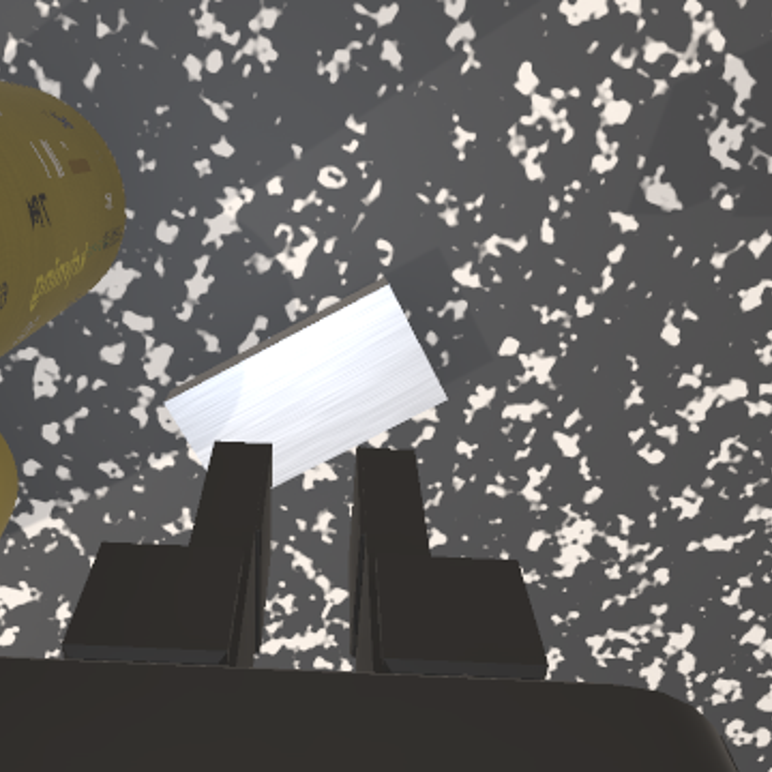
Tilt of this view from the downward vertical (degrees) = 18
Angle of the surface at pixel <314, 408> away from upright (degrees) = 90
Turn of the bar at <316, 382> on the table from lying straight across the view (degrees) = 27
